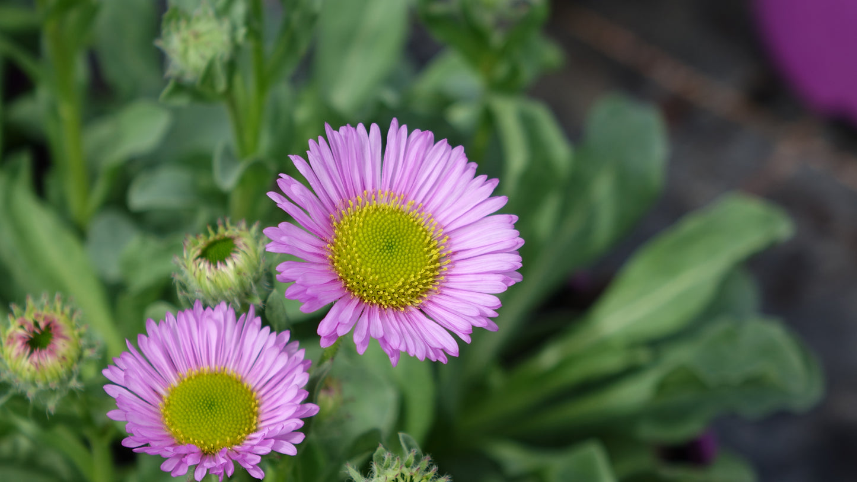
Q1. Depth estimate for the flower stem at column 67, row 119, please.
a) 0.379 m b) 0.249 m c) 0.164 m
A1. b)

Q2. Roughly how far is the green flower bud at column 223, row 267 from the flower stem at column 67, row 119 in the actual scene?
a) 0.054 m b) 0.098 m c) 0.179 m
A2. b)

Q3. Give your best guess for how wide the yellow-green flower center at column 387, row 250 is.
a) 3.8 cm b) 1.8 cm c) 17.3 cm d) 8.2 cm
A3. b)

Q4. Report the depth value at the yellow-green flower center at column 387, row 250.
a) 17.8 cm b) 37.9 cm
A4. a)

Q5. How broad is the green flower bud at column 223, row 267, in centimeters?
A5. 1.3 cm

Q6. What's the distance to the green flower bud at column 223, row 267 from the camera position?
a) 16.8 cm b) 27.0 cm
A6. a)

